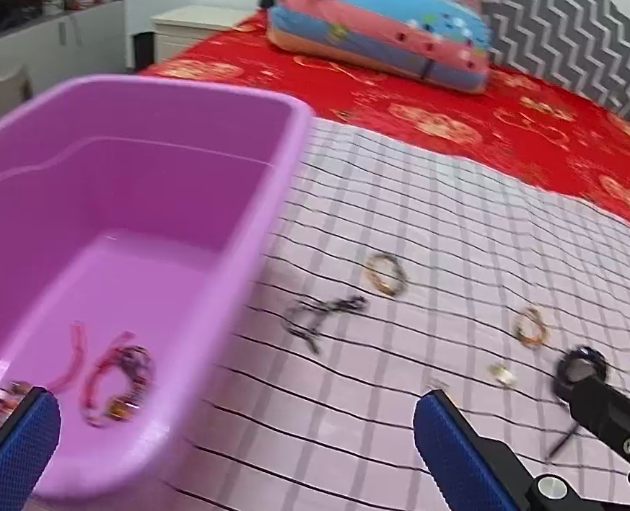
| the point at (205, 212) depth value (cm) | 44.3 |
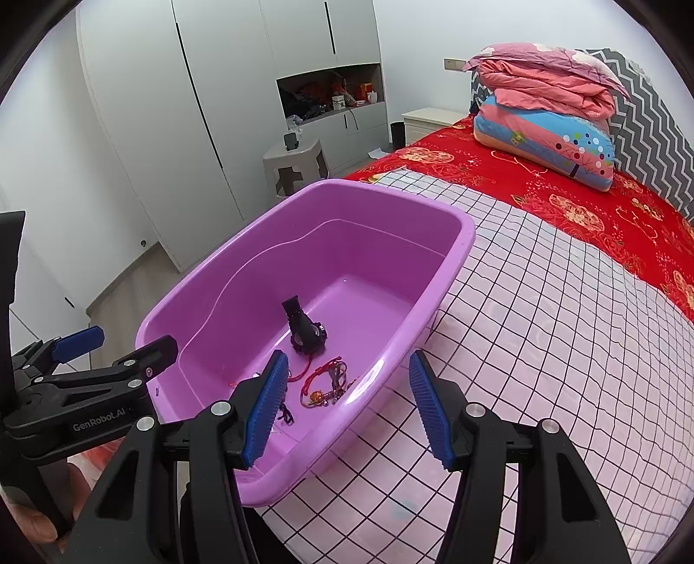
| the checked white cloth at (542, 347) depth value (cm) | 34.5 |
